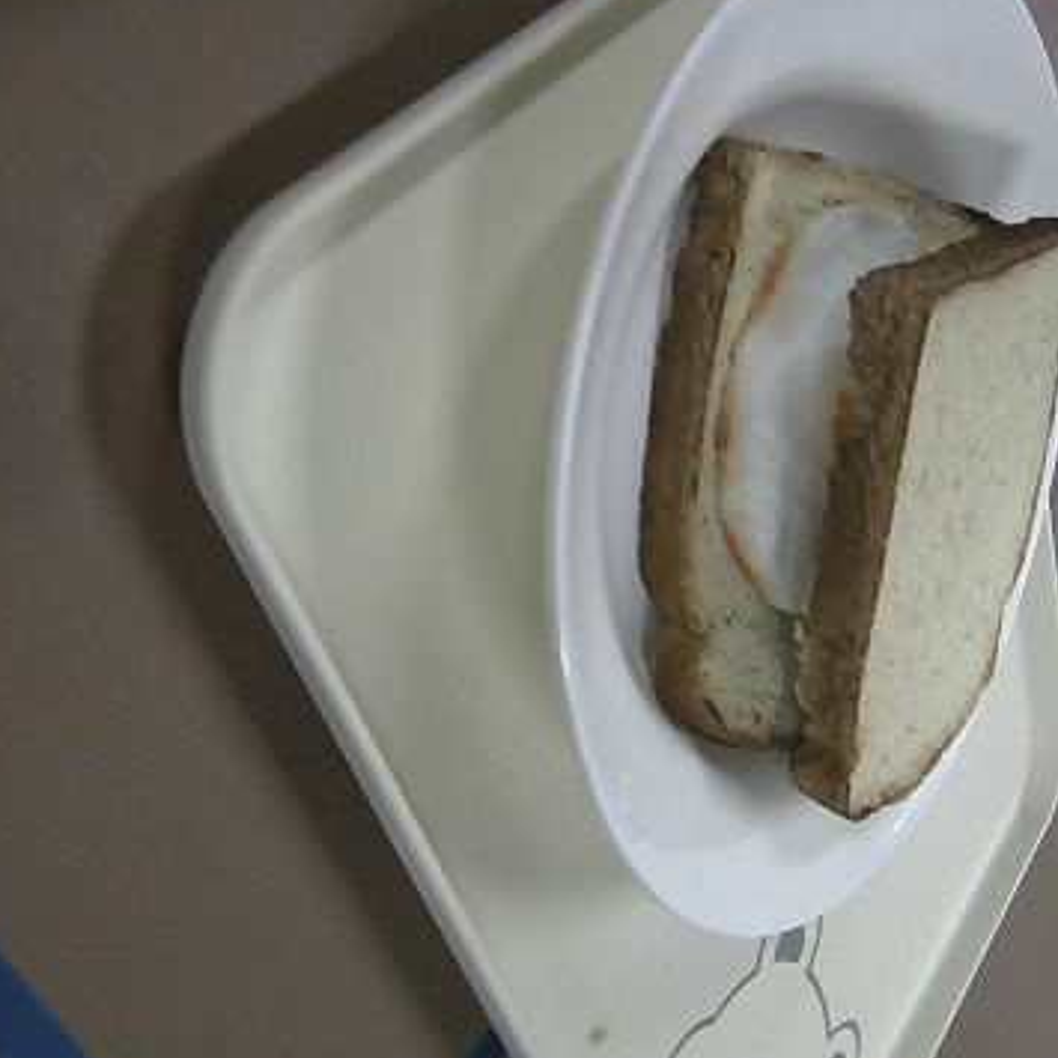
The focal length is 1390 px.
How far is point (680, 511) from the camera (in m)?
0.305
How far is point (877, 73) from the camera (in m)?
0.320
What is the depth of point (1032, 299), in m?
0.325
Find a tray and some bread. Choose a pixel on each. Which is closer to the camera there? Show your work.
Tray: pixel (377, 338), depth ~ 23.9 cm
Bread: pixel (961, 344), depth ~ 30.0 cm
Compare the depths: 23.9 < 30.0
Closer: tray
